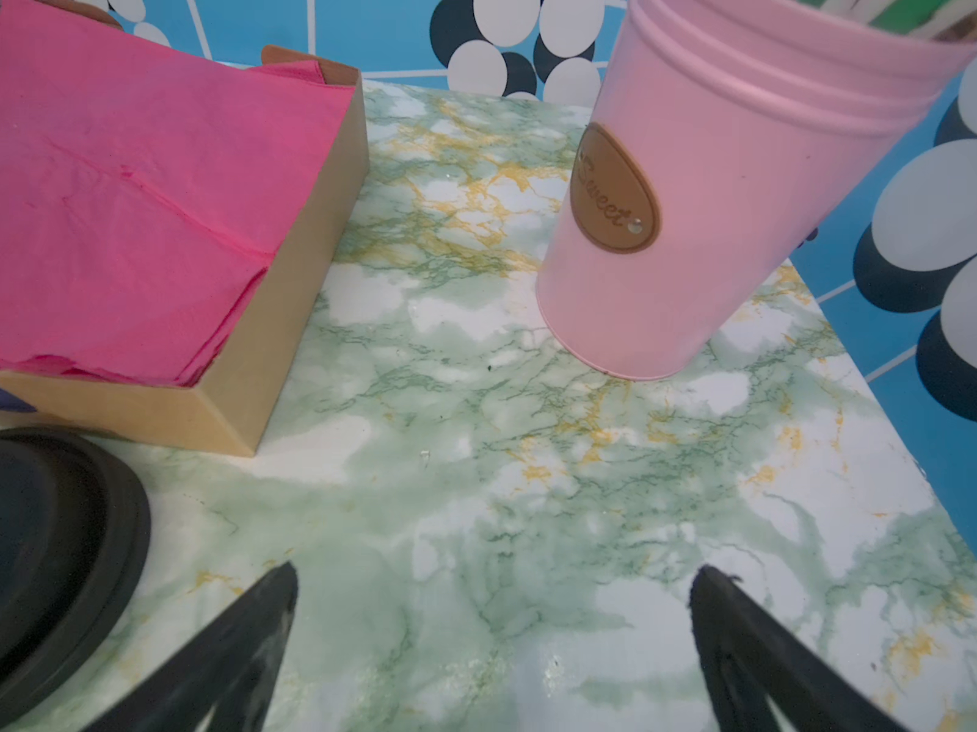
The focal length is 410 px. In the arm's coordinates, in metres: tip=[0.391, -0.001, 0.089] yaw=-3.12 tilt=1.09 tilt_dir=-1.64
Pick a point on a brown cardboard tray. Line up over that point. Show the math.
Brown cardboard tray: at (227, 406)
Where the gripper would land: (449, 621)
Offset right in the picture: about -0.088 m
Offset up in the picture: about 0.058 m
Picture right, in the arm's axes = (cos(yaw), sin(yaw)) = (cos(-3.12), sin(-3.12)) = (-1.000, -0.022)
Picture up, in the arm's axes = (-sin(yaw), cos(yaw)) = (0.022, -1.000)
Move = offset right * picture right + offset up * picture up = -0.088 * (-1.000, -0.022) + 0.058 * (0.022, -1.000) = (0.089, -0.056) m
New position = tip + move = (0.391, -0.001) + (0.089, -0.056) = (0.480, -0.057) m
Distance to move = sqrt(0.089^2 + (-0.056)^2) = 0.105 m
Lined up already (within 0.02 m)? 0.105 >= 0.02, so no
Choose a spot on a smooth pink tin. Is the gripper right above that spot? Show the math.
Smooth pink tin: at (697, 221)
Where the gripper would land: (449, 621)
Offset right in the picture: about 0.080 m
Offset up in the picture: about 0.119 m
Picture right, in the arm's axes = (cos(yaw), sin(yaw)) = (cos(-3.12), sin(-3.12)) = (-1.000, -0.022)
Picture up, in the arm's axes = (-sin(yaw), cos(yaw)) = (0.022, -1.000)
Move = offset right * picture right + offset up * picture up = 0.080 * (-1.000, -0.022) + 0.119 * (0.022, -1.000) = (-0.077, -0.121) m
New position = tip + move = (0.391, -0.001) + (-0.077, -0.121) = (0.314, -0.122) m
Distance to move = sqrt((-0.077)^2 + (-0.121)^2) = 0.143 m
Lined up (within 0.02 m)? 0.143 >= 0.02, so no
